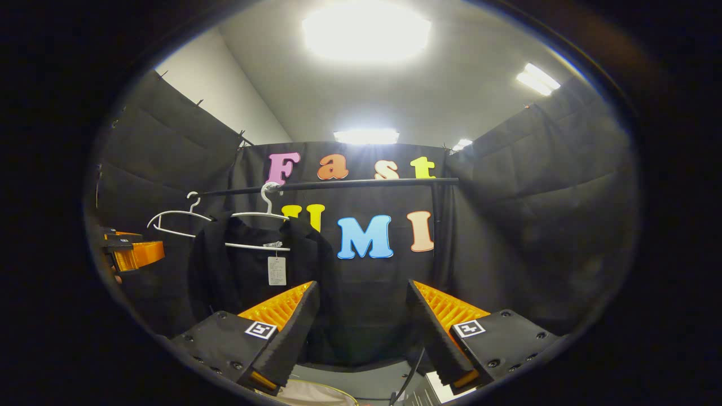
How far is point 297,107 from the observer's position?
2.300m

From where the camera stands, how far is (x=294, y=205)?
118.6 cm

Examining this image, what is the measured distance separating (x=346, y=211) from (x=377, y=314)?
2.550 feet

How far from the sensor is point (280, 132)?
2.754 m

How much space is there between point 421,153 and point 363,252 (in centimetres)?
96.9

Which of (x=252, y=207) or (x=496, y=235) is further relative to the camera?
(x=252, y=207)

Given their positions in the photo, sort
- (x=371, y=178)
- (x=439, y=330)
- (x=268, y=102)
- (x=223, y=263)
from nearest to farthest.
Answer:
(x=439, y=330)
(x=223, y=263)
(x=371, y=178)
(x=268, y=102)

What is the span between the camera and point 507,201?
67.6 centimetres

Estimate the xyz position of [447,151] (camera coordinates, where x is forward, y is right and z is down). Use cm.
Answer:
(133.8, 70.9, -53.5)

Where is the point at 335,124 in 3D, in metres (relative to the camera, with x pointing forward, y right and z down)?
(2.787, -0.459, -1.621)

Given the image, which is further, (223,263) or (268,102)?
(268,102)

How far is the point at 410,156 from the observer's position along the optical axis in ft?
4.375

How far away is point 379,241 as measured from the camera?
1.084 metres

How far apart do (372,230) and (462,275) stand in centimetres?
63.8

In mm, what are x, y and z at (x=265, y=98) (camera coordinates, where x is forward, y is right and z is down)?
(1990, -1486, -1904)

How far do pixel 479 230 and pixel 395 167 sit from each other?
2.537 ft

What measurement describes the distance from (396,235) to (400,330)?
0.715 metres

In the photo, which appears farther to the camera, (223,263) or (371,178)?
(371,178)

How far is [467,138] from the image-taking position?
9.207 feet

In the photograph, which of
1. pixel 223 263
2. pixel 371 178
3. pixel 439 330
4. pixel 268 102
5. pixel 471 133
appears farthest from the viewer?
pixel 471 133

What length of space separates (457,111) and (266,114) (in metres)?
3.065

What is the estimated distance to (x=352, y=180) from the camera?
0.403 meters

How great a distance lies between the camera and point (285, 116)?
2.490 m
